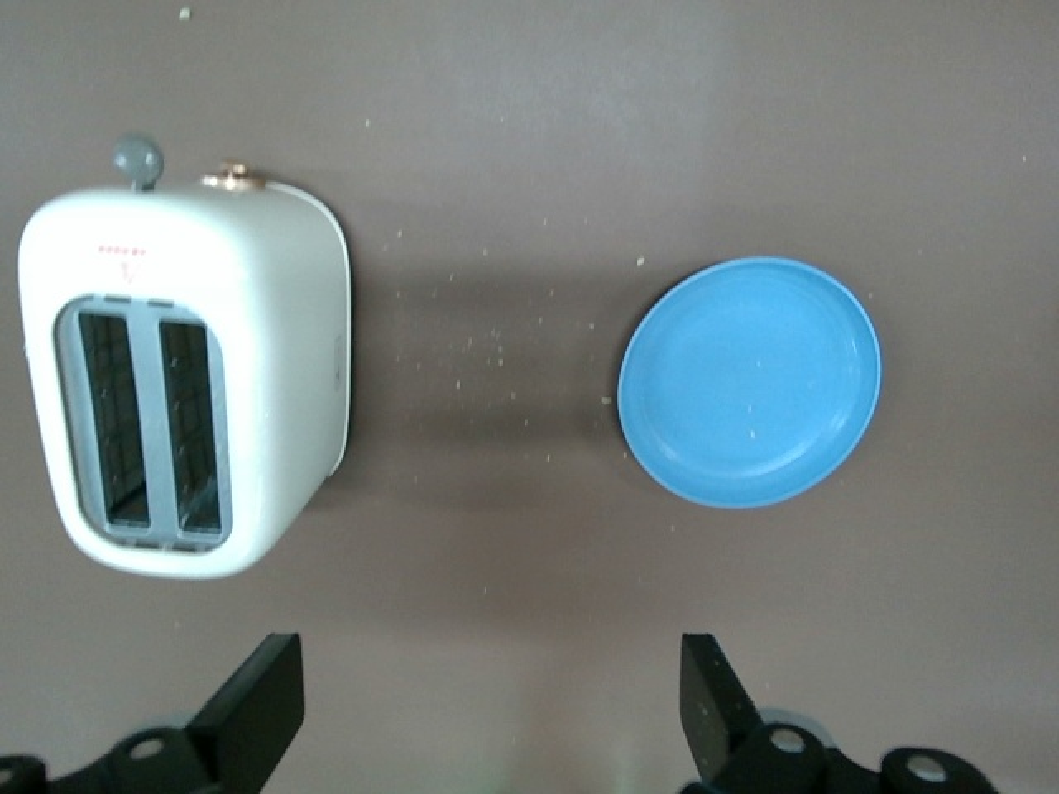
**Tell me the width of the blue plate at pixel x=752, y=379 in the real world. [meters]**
0.200 m.

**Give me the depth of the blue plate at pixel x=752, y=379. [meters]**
0.499 m.

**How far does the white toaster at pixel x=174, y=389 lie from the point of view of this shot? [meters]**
0.350 m.

